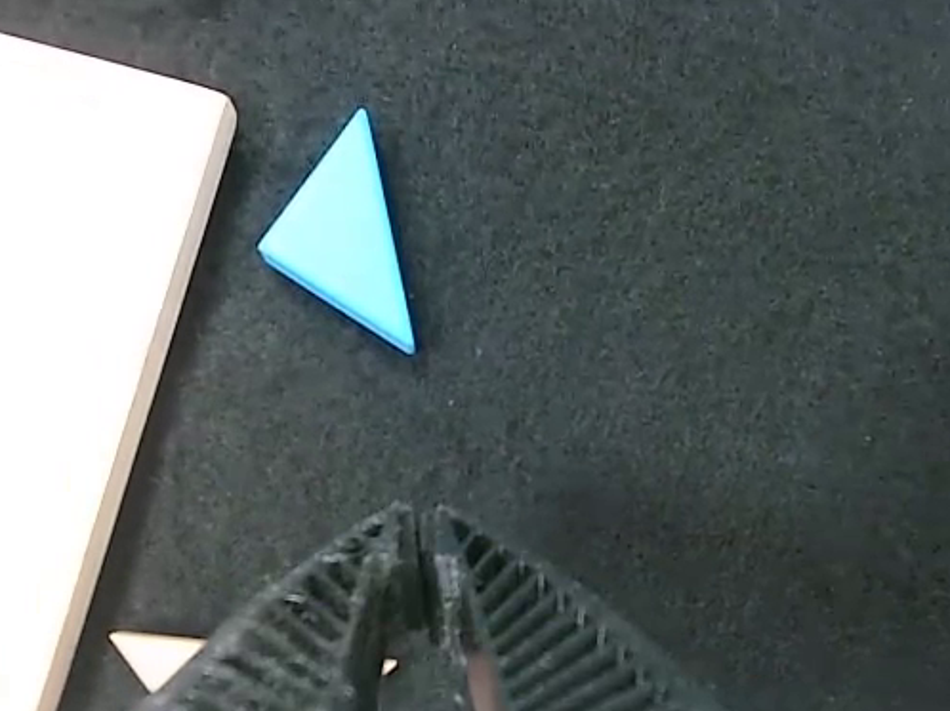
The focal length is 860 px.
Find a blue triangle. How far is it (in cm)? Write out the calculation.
Pixel: (330, 244)
Edge pixels: (262, 257), (391, 230)
Apparent size = √((391 − 262)² + (257 − 230)²) = 132 px
True size ≈ 2.4 cm
Depth = focal length × true size ÷ apparent size = 860 × 2.4 ÷ 132 = 15.6 cm
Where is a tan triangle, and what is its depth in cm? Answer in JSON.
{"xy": [157, 658], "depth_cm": 14.8}
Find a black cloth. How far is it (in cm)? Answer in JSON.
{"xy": [754, 241], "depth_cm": 17.3}
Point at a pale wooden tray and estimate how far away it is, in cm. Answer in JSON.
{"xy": [54, 174], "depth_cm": 16.0}
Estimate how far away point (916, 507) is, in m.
0.167
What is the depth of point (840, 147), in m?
0.177
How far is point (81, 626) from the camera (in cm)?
15.3
